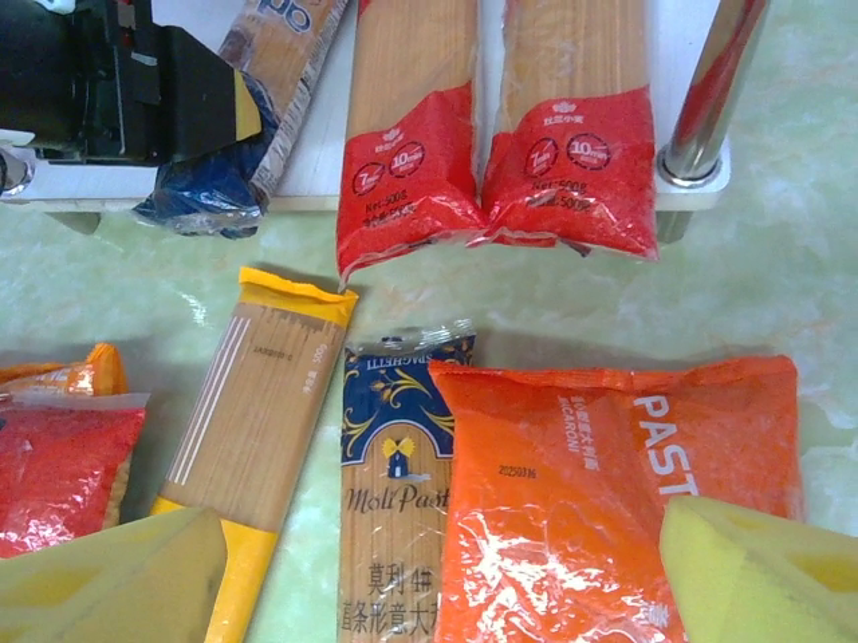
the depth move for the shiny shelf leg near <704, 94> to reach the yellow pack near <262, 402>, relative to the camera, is farther
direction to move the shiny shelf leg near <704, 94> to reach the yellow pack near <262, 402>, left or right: left
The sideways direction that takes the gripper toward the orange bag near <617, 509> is right.
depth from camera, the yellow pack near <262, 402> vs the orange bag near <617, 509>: farther
